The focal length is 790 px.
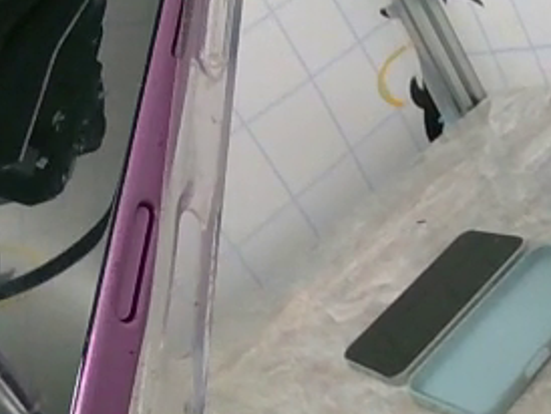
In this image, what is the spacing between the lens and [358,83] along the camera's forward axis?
0.867 metres

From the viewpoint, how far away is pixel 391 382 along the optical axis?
1.722ft

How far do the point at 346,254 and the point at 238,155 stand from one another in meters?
0.167

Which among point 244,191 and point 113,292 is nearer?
point 113,292

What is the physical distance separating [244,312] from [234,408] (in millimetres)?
145

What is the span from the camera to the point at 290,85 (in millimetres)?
831

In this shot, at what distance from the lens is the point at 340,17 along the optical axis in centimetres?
84.9

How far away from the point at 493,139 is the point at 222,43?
675 mm

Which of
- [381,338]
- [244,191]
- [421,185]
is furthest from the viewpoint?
[244,191]

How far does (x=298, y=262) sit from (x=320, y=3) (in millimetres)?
281

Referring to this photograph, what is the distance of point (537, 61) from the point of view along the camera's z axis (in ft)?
2.629

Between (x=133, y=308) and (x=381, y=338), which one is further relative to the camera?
(x=381, y=338)

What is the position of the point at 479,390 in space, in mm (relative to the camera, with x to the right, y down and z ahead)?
(122, 110, 469)

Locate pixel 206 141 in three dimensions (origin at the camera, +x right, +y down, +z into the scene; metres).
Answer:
(-0.010, -0.010, 0.116)

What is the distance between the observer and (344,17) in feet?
2.794

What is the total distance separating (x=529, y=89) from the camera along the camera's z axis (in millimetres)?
814

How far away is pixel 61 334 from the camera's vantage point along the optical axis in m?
0.107

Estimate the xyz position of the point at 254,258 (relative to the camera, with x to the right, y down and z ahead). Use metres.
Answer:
(-0.022, 0.054, 0.832)

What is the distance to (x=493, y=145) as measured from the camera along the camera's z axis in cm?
74.7

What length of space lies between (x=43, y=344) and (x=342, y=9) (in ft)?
2.563

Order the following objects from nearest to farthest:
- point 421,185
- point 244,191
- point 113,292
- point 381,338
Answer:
1. point 113,292
2. point 381,338
3. point 421,185
4. point 244,191

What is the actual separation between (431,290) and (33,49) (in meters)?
0.455
